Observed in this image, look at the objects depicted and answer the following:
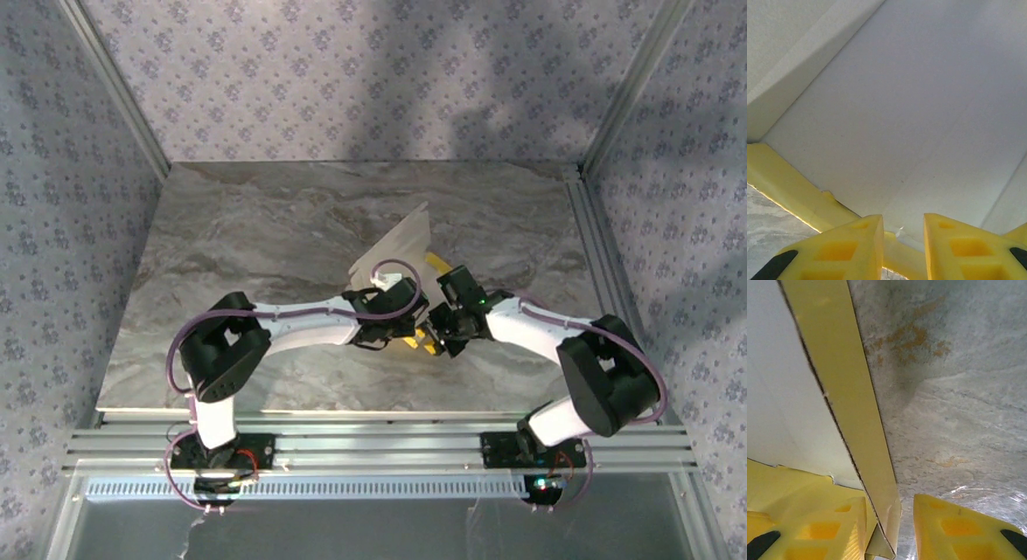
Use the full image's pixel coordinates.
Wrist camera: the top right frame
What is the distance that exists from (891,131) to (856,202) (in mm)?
44

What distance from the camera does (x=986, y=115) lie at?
14.3cm

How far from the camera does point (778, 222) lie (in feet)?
0.387

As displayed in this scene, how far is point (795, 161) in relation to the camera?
0.120 meters

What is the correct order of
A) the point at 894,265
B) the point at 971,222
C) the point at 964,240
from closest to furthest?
the point at 964,240 < the point at 894,265 < the point at 971,222

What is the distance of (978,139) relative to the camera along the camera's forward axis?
142 millimetres

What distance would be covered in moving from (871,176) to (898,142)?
0.081 feet

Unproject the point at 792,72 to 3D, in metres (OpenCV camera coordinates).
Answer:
(-0.048, -0.034, 0.119)

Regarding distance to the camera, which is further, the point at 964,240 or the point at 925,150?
the point at 925,150

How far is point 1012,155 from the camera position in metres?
0.147

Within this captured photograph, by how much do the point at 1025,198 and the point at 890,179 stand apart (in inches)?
3.71

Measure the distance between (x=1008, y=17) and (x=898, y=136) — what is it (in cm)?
11.1

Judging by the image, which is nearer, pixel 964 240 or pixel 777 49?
pixel 964 240

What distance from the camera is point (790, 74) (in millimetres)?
119

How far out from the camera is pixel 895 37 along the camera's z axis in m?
0.133

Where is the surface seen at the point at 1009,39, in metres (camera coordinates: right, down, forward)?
(0.082, -0.068, 0.149)

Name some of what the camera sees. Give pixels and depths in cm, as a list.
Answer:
- paper box (913,111): 13.4 cm

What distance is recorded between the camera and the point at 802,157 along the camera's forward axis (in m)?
0.121
